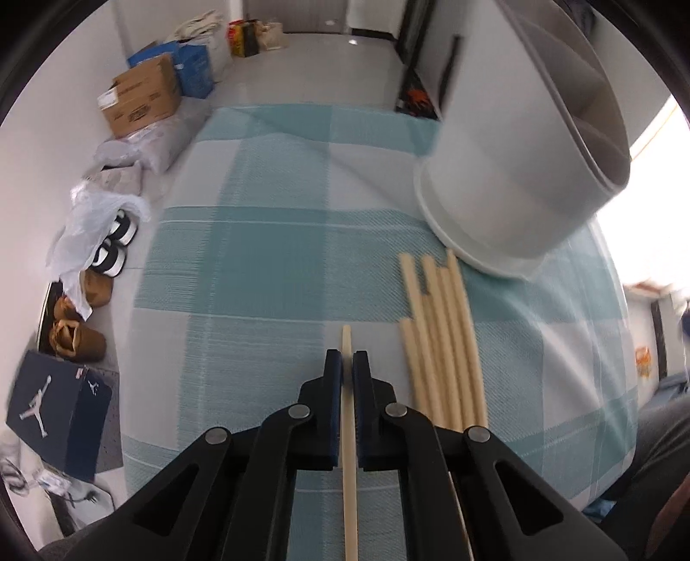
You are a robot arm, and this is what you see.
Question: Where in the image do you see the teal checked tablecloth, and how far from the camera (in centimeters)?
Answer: (x=268, y=259), 14.1 centimetres

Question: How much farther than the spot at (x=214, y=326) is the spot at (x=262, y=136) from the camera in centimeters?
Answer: 5.4 centimetres.

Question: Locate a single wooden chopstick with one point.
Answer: (x=348, y=453)

